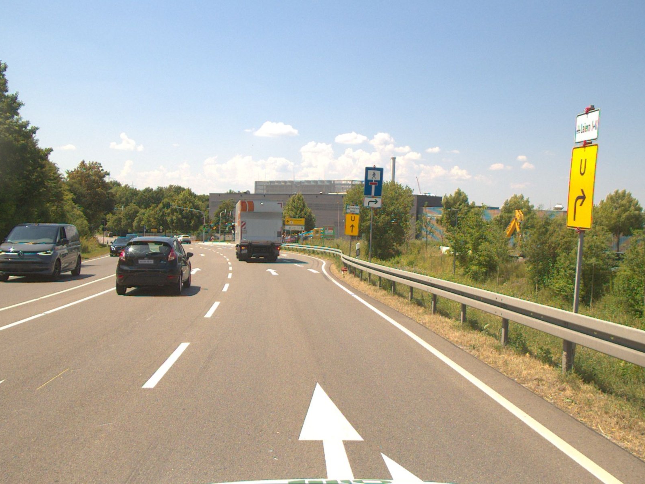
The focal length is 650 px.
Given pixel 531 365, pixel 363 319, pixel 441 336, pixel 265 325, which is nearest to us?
pixel 531 365

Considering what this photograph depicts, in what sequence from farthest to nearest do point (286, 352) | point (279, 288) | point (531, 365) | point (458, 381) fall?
point (279, 288) > point (286, 352) > point (531, 365) > point (458, 381)

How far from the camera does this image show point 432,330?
1103 centimetres

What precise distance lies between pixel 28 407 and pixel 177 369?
77.5 inches

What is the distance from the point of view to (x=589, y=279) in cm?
3060

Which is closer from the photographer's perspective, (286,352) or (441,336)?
(286,352)

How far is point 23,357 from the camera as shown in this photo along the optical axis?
26.4 feet

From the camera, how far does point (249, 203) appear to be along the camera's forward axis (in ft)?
124

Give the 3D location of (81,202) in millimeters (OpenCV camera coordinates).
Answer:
(-28808, -4512, 77130)

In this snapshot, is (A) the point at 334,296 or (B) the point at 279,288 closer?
(A) the point at 334,296

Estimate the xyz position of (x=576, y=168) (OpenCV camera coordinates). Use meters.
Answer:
(2.96, -0.82, 7.67)

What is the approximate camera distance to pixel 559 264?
103 feet

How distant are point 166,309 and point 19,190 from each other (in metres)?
27.0

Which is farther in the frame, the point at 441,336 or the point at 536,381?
the point at 441,336

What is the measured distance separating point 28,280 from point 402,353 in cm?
1727

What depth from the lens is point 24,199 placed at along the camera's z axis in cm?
4249

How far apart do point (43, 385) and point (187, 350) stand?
2370 mm

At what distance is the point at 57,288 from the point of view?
18391 mm

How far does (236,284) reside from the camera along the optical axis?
2117 cm

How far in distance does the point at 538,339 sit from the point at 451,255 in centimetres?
3360

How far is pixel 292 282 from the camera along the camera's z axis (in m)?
22.1

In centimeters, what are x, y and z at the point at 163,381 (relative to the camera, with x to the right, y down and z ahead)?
(-170, 142, 693)

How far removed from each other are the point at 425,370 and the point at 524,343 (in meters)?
2.09
